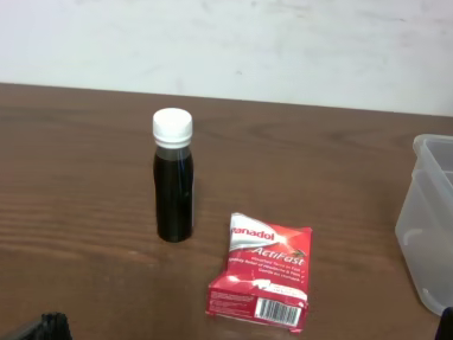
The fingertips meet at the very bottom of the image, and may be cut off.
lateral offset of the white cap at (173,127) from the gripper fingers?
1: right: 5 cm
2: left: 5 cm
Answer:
2
